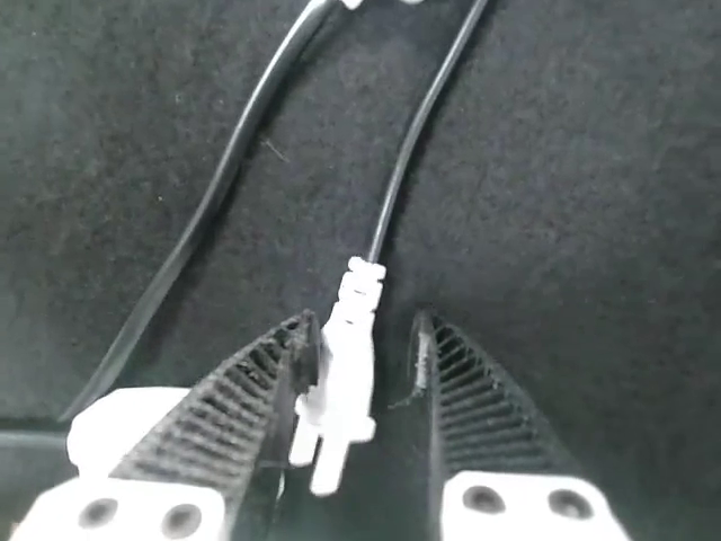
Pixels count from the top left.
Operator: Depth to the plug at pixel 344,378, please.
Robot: 11.6 centimeters.
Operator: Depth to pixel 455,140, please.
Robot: 10.9 centimeters.
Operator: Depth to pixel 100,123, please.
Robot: 12.5 centimeters.
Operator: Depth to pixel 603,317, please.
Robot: 11.1 centimeters.
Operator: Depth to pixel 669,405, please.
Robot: 11.2 centimeters.
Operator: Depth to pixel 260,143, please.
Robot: 11.8 centimeters.
